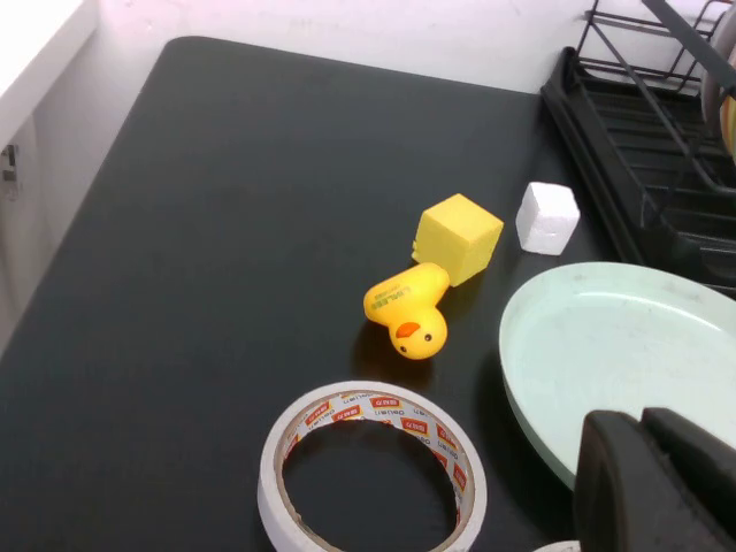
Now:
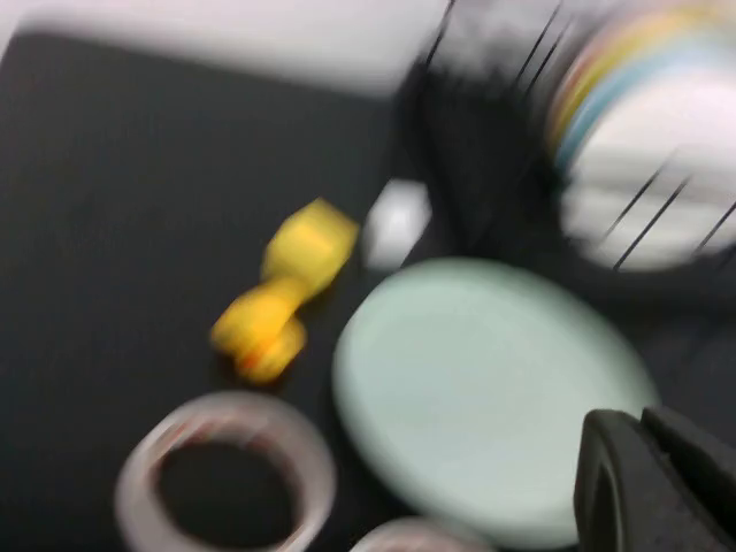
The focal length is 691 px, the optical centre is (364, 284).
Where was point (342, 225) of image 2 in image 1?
[485, 222]
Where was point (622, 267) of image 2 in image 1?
out of view
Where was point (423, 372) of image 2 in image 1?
[595, 363]
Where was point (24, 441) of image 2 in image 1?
[165, 401]
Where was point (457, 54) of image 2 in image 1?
[596, 66]
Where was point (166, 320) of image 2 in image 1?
[308, 297]
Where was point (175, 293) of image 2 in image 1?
[316, 274]
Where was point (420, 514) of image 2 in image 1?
hidden
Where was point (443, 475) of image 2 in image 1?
hidden
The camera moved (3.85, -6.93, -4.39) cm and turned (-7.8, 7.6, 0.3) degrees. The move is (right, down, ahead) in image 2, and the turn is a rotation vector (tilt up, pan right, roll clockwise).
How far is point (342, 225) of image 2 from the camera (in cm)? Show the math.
In image 1: (485, 222)
Lens distortion: small
Corrected for the turn = (485, 222) rotated by (7.8, -7.6, -0.3) degrees = (393, 126)
Parallax in y = 126 - 225 = -99 px
Pixels from centre = 126 - 284 = -158 px
Depth = (focal length * move down - pixels from centre * move ahead) / parallax = (691 * (-6.93) - (-158) * (-4.39)) / (-99) = (-4788.63 - 693.62) / (-99) = -5482.25 / (-99) = 55.4 cm
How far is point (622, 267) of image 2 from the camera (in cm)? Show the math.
In image 1: out of view, so can't triangulate
Depth ≈ 57.3 cm
